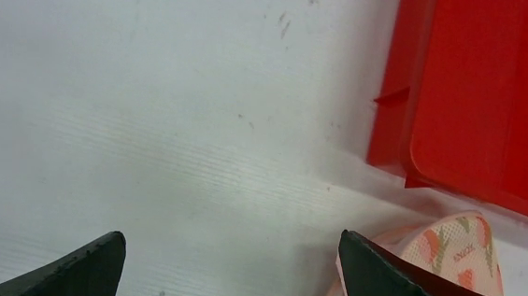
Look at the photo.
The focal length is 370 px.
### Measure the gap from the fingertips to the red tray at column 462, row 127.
The fingertips are 32.9 cm from the red tray at column 462, row 127.

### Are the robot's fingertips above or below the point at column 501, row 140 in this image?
In the image, the robot's fingertips are below the point at column 501, row 140.

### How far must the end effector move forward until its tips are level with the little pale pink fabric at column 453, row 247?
Approx. 7.1 cm.

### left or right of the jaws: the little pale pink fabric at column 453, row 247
Going by the photo, right.

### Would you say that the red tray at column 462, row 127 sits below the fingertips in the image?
No.

